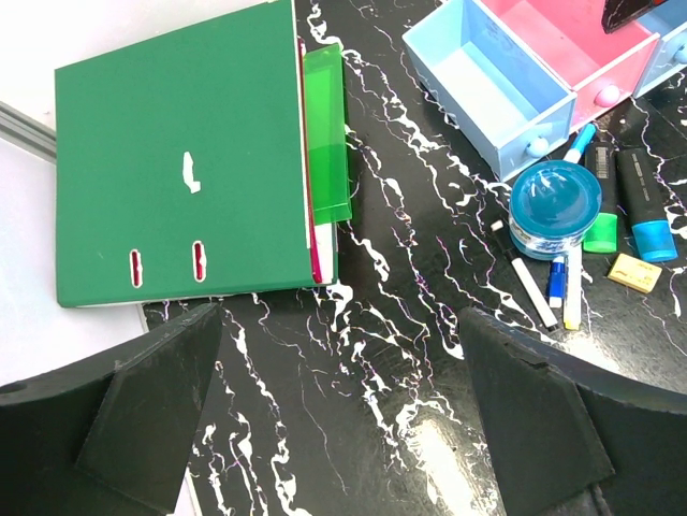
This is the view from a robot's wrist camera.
Do you know how far the fingertips are from the blue cap at (655,241)? No need to be exact. Answer: 332 mm
The green cap at (602,235) is to the right of the end effector, true? Answer: Yep
The small yellowish eraser at (633,273) — depth? No need to be exact. Answer: 351 mm
side-to-side offset of the small yellowish eraser at (633,273) from fingertips
No need to be exact. Answer: 245 mm to the right
